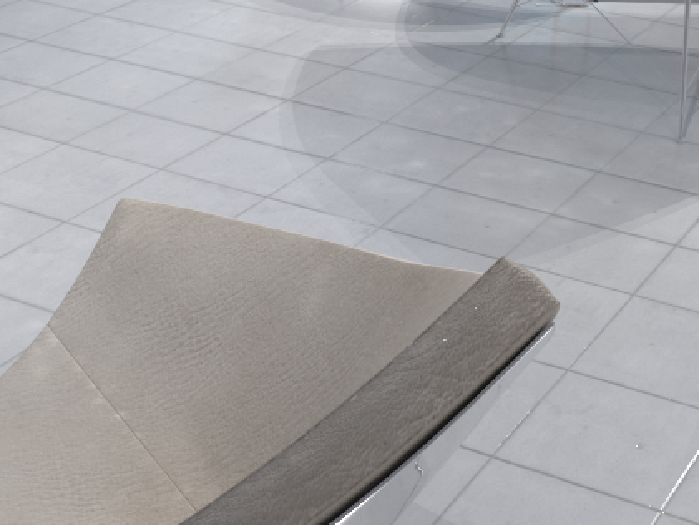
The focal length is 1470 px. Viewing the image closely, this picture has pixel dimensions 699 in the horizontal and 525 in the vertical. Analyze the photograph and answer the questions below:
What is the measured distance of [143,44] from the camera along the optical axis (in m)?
3.65

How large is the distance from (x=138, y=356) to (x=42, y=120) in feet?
5.53

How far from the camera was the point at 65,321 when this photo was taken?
65.1 inches

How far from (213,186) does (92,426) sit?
1.36 meters

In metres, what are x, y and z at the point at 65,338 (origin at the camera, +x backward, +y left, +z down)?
(-1.64, 0.31, 0.08)

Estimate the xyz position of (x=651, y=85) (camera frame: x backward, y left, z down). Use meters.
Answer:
(-3.47, -0.72, -0.42)

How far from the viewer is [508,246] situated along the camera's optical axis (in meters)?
2.68

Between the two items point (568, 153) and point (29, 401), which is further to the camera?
point (568, 153)

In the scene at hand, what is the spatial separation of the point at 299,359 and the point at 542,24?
8.28 feet

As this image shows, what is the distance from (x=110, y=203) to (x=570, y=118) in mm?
1068

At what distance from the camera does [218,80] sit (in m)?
3.43

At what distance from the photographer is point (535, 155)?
3.07m

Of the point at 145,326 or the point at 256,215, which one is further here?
the point at 256,215

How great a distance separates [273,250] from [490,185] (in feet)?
4.50

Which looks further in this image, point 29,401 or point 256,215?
point 256,215

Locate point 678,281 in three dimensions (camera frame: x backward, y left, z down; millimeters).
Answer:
(-2565, -576, 33)

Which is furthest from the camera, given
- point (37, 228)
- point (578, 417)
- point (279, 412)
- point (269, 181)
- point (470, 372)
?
point (269, 181)

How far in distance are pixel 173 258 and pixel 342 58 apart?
2.00 m

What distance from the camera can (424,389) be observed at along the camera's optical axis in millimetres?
909

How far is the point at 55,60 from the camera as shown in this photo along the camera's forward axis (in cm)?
353

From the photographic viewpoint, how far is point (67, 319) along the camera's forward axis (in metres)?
1.65

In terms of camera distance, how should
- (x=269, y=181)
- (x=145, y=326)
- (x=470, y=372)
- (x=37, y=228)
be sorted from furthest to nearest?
(x=269, y=181)
(x=37, y=228)
(x=145, y=326)
(x=470, y=372)

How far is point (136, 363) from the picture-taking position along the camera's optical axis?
1.60m
